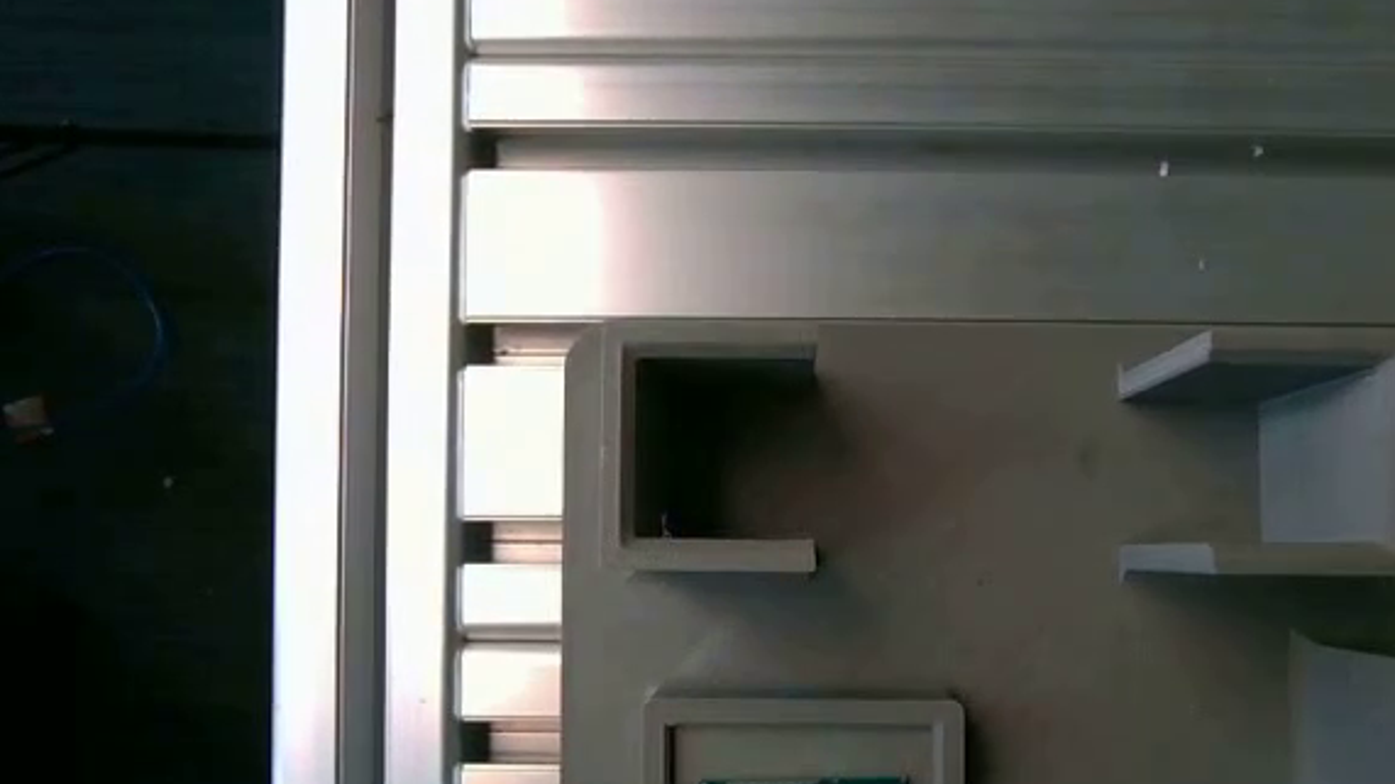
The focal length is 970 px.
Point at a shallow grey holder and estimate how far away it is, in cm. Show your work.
Location: (1335, 470)
Edges: (1267, 333), (1267, 575)
Span in the image = 575 − 333 = 242 px
Actual span ≈ 3.8 cm
Distance from the camera = focal length × actual span / span in the image = 970 × 3.8 / 242 = 15.2 cm
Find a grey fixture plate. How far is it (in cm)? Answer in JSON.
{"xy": [966, 470], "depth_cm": 18.7}
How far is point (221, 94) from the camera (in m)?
1.059
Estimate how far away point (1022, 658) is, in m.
0.186
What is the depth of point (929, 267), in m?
0.194
